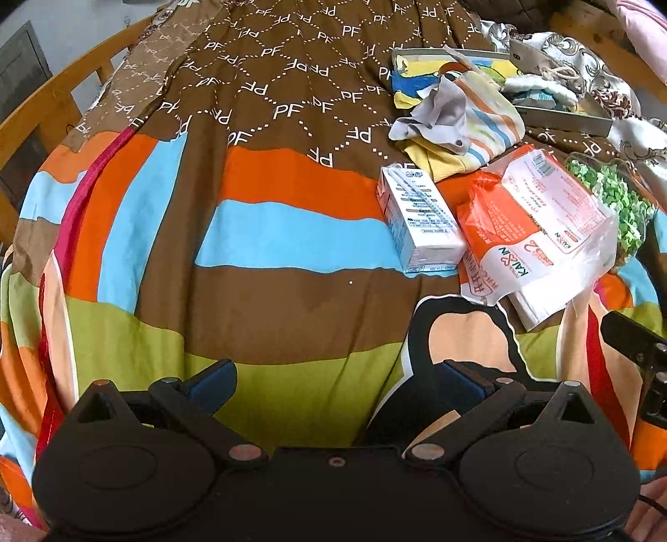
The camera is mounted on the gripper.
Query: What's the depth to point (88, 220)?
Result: Somewhere near 8.2 in.
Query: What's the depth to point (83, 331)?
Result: Somewhere near 7.2 in.
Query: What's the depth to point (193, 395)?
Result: Somewhere near 3.9 in.
